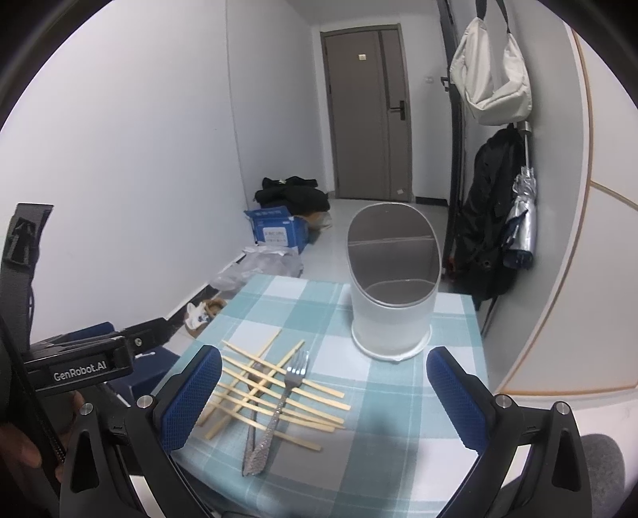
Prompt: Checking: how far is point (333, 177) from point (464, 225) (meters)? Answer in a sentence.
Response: The vector from point (333, 177) to point (464, 225) has a length of 2.291 m.

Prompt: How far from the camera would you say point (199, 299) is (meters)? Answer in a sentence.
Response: Looking through the camera, point (199, 299) is about 1.110 m away.

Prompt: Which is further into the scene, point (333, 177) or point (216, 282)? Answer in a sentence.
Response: Looking at point (333, 177) and point (216, 282), the one further back is point (333, 177).

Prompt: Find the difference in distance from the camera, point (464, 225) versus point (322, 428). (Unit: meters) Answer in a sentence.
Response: Relative to point (322, 428), point (464, 225) is further back by 0.289 m.

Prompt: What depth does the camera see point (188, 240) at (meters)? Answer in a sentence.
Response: From the viewpoint of this photo, point (188, 240) is 1.019 m away.

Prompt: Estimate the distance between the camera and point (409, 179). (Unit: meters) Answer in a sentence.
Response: The camera's distance to point (409, 179) comes out to 2.299 m.

